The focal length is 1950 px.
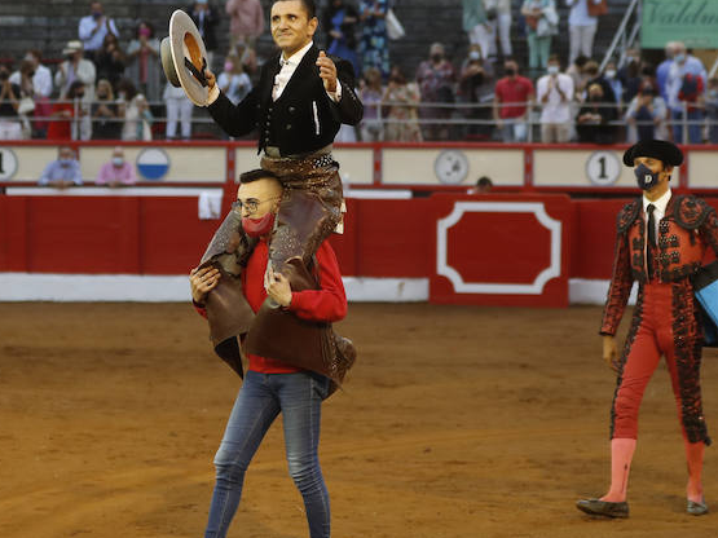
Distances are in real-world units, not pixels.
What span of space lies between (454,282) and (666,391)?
6.67m

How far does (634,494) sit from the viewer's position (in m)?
10.4

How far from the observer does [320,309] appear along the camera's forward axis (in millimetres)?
7432

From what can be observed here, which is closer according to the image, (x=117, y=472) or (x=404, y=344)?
(x=117, y=472)

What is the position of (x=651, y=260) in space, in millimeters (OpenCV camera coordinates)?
(1451, -43, 9721)

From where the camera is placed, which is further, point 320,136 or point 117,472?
point 117,472

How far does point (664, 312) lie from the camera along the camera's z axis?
970 centimetres

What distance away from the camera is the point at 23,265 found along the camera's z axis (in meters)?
21.8

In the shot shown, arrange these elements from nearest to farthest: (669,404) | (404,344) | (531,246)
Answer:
1. (669,404)
2. (404,344)
3. (531,246)

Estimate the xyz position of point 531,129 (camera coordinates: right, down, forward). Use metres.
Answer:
(2.10, -1.70, 23.83)

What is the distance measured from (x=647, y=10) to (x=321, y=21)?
449 centimetres

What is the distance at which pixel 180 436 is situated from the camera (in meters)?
12.3

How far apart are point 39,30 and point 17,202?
787 cm

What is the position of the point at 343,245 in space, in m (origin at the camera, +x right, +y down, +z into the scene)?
(-0.17, -0.27, 21.75)

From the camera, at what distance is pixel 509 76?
79.8 feet

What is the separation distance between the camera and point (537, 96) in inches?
969

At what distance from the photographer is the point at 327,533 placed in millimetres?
7695

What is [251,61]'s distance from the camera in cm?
2533

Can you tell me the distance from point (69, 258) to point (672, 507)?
12.9 m

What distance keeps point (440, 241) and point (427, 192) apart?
1.99 metres

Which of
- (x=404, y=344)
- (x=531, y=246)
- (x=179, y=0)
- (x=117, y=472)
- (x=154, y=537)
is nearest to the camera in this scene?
(x=154, y=537)

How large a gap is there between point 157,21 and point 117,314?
893 centimetres

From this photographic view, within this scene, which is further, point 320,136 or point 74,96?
point 74,96
